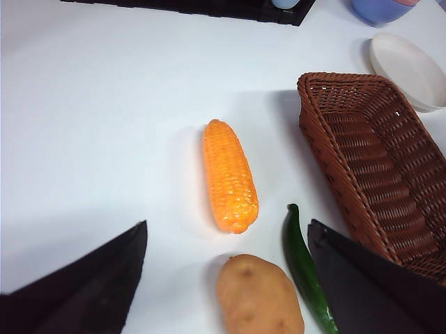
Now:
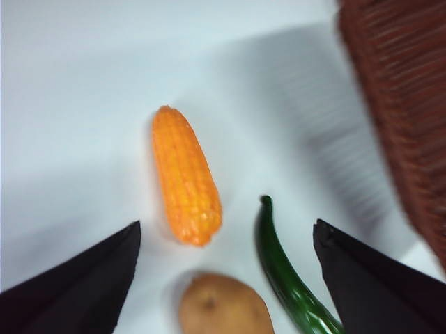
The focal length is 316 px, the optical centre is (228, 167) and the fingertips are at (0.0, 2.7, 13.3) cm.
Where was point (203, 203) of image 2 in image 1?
[245, 195]
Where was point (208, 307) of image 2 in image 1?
[246, 275]
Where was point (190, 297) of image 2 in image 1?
[231, 266]
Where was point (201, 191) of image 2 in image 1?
[244, 185]
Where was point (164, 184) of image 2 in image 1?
[212, 177]
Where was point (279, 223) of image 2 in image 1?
[303, 228]
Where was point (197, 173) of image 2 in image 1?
[241, 170]
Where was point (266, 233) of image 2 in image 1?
[293, 233]
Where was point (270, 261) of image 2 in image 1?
[295, 256]
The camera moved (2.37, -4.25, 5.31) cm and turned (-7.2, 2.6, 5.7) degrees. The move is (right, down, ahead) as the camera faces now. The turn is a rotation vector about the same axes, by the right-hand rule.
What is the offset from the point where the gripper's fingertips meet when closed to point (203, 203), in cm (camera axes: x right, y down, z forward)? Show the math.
In image 1: (245, 195)
Lens distortion: small
Without the rotation = (245, 195) rotated by (7.2, -2.6, -5.7) degrees = (231, 154)
Shift in y = 154 - 203 = -49 px
Pixels from centre = 154 - 167 = -13 px
Depth = (focal length · move down - pixels from centre · move ahead) / shift = (316 · (-4.25) - (-13) · 5.31) / (-49) = (-1343 - (-69.03)) / (-49) = -1273.97 / (-49) = 26.0 cm
Right of the camera = (x - centre x) · depth / focal length = (203 - 228) · 26.0 / 316 = -2.1 cm
Down from the camera = (y - centre y) · depth / focal length = (203 - 167) · 26.0 / 316 = 3.0 cm
From the fingertips = (right, down, depth) - fingertips = (-2.1, 3.0, 26.0) - (0.0, 2.7, 13.3) = (-2.1, 0.3, 12.7) cm
Between the fingers? no
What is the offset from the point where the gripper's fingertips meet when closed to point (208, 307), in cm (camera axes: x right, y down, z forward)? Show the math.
In image 1: (246, 275)
Lens distortion: small
Without the rotation = (246, 275) rotated by (7.2, -2.6, -5.7) degrees = (240, 231)
Shift in y = 231 - 307 = -76 px
Pixels from centre = 231 - 167 = 64 px
Depth = (focal length · move down - pixels from centre · move ahead) / shift = (316 · (-4.25) - 64 · 5.31) / (-76) = (-1343 - 339.84) / (-76) = -1682.84 / (-76) = 22.1 cm
Right of the camera = (x - centre x) · depth / focal length = (208 - 228) · 22.1 / 316 = -1.4 cm
Down from the camera = (y - centre y) · depth / focal length = (307 - 167) · 22.1 / 316 = 9.8 cm
From the fingertips = (right, down, depth) - fingertips = (-1.4, 9.8, 22.1) - (0.0, 2.7, 13.3) = (-1.4, 7.1, 8.8) cm
Between the fingers? no
